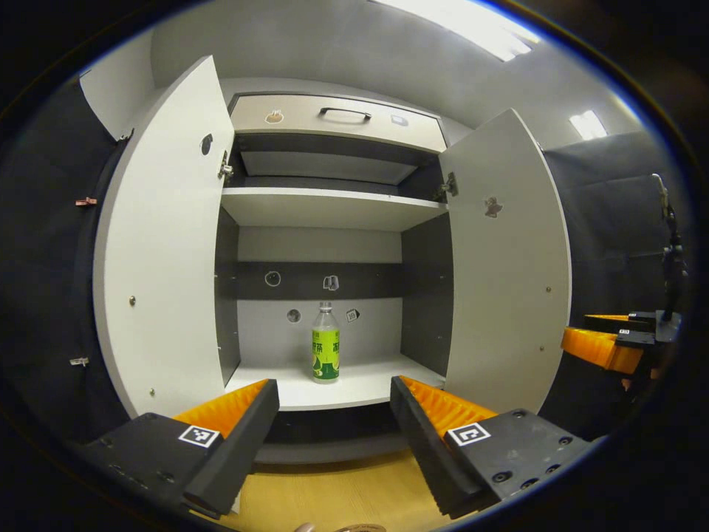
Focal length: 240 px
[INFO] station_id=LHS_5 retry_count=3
Operator: The bottle seen at (326, 343) is how far from the camera? Tell me briefly.
Robot: Somewhere near 48.3 centimetres.
Operator: What's the distance from my viewpoint to pixel (226, 245)? Tell me briefly.
Robot: It's about 47.6 centimetres away.
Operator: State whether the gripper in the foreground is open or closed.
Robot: It is open.
Operator: I'd like the distance from the camera to the open cabinet seen at (334, 207). Tell me briefly.
Robot: Around 49.4 centimetres.
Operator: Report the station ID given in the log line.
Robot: The station ID is LHS_5.
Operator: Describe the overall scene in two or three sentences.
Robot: A white cabinet stands with both doors wide open, and a clear bottle with a green and yellow label sits on its lower shelf. Black and orange gripper fingers reach in from the bottom of the view, and another orange and black gripper is visible at the right. Small stickers are stuck on the doors, the drawer front and the back panel of the cabinet.
Operator: Give me the depth of pixel (292, 280). Tell me briefly.
Robot: It's about 63.3 centimetres away.
